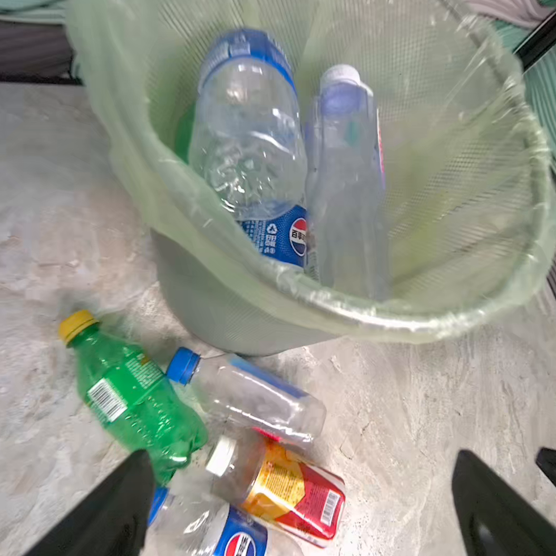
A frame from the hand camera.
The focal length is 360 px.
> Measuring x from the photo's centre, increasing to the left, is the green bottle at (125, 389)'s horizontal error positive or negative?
positive
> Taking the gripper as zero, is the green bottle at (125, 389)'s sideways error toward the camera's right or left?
left
